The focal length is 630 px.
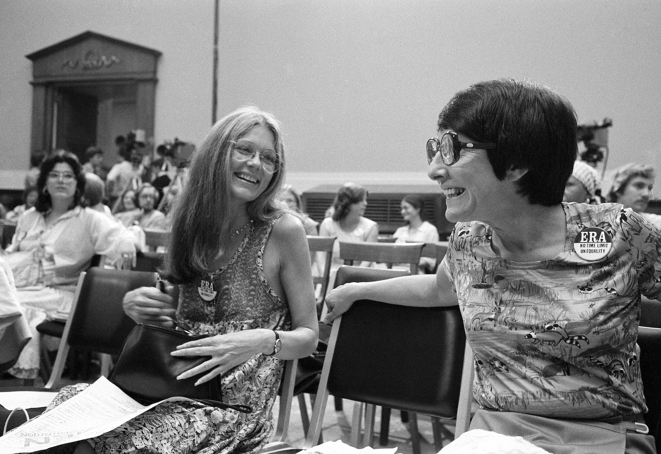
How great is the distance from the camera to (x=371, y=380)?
5.31ft

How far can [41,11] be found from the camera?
11414mm

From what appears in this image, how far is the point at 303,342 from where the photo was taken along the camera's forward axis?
1555mm

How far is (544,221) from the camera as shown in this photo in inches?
43.8

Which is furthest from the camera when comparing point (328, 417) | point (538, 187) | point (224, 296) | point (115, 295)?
point (328, 417)

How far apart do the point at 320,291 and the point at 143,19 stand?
857 cm

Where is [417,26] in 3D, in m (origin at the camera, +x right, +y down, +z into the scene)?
(1.31, -3.01, 9.49)

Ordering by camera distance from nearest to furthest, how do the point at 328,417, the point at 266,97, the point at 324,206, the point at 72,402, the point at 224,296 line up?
the point at 72,402 < the point at 224,296 < the point at 328,417 < the point at 324,206 < the point at 266,97

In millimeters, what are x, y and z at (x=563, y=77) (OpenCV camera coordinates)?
(3225, -2065, 8742)

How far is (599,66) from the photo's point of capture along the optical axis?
8.59 metres

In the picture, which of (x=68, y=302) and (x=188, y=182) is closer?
(x=188, y=182)

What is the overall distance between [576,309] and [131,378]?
3.04 ft

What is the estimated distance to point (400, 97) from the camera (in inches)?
377

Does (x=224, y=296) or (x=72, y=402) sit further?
(x=224, y=296)

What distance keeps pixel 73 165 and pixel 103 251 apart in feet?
1.60

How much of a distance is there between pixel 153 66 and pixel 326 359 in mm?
10090

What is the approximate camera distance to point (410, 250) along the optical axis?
3.44m

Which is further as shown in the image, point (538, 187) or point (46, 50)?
point (46, 50)

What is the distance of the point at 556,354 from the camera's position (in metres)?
1.04

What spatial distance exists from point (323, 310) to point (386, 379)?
532mm

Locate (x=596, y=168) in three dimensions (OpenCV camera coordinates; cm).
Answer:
(313, -69, 745)

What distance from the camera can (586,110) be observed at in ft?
28.4

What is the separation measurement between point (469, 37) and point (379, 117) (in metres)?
1.74
